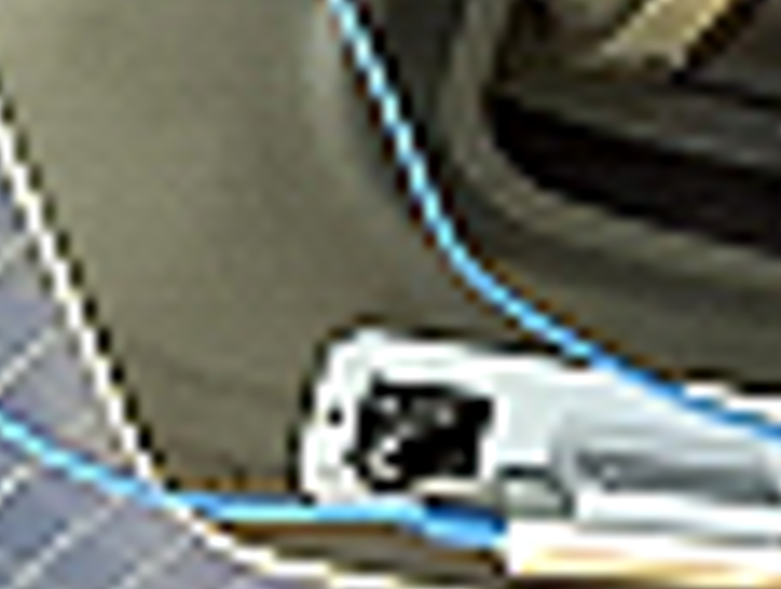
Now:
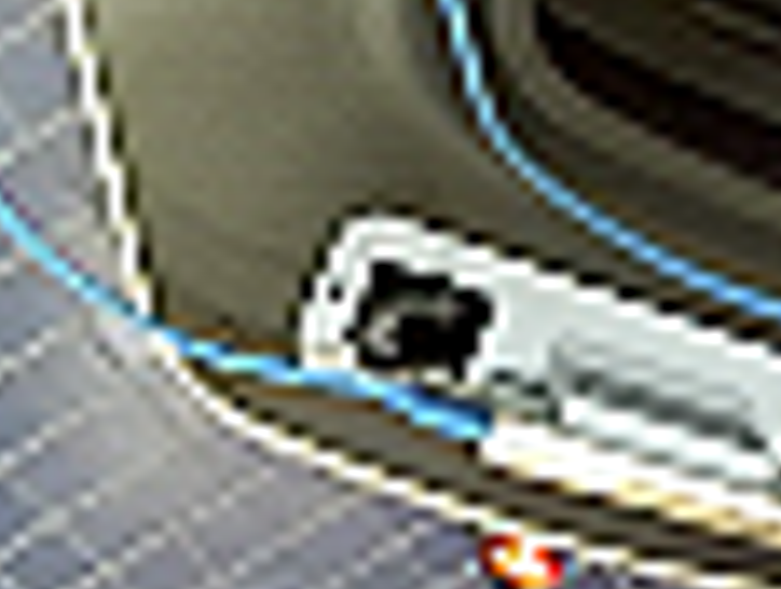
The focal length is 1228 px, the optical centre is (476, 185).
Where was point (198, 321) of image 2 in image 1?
[198, 473]
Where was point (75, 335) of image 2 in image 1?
[84, 435]
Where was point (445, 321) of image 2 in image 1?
[445, 429]
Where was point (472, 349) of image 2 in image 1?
[476, 455]
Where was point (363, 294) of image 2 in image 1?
[360, 418]
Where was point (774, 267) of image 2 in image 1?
[766, 321]
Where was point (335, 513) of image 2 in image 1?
hidden
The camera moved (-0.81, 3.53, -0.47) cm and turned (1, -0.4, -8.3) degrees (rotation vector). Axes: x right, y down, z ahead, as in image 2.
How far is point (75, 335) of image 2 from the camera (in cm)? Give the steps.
Match in image 1: (84, 435)
Lens distortion: small
Corrected for the turn = (84, 435) rotated by (-1, 0.4, 8.3) degrees = (59, 398)
Parallax in y = 398 - 335 = 63 px
Pixels from centre = 398 - 185 = 213 px
Depth = (focal length × move down - pixels from centre × move ahead) / parallax = (1228 × 3.53 - 213 × (-0.47)) / 63 = (4334.84 - (-100.11)) / 63 = 4434.95 / 63 = 70.4 cm
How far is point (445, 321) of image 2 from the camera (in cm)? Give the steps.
Match in image 1: (445, 429)
Lens distortion: small
Corrected for the turn = (445, 429) rotated by (-1, 0.4, 8.3) degrees = (417, 445)
Parallax in y = 445 - 321 = 124 px
Pixels from centre = 445 - 185 = 260 px
Depth = (focal length × move down - pixels from centre × move ahead) / parallax = (1228 × 3.53 - 260 × (-0.47)) / 124 = (4334.84 - (-122.2)) / 124 = 4457.04 / 124 = 35.9 cm
